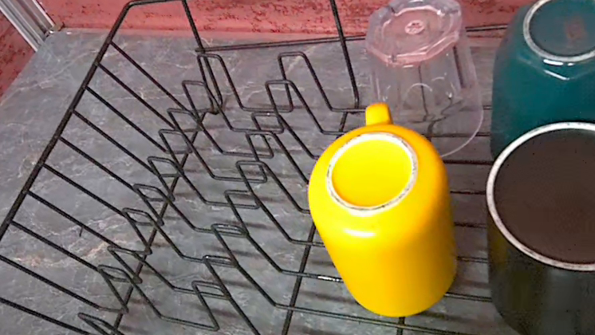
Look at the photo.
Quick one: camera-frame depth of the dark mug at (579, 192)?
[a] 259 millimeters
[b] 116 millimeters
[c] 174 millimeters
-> [a]
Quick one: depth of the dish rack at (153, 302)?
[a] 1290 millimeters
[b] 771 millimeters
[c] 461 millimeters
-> [c]
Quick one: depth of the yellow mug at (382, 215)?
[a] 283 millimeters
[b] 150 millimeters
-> [a]
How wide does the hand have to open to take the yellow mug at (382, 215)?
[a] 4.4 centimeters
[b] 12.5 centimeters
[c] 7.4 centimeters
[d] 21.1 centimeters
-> [c]
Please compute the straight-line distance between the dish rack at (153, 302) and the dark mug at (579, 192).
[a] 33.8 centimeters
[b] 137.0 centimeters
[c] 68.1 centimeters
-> [a]
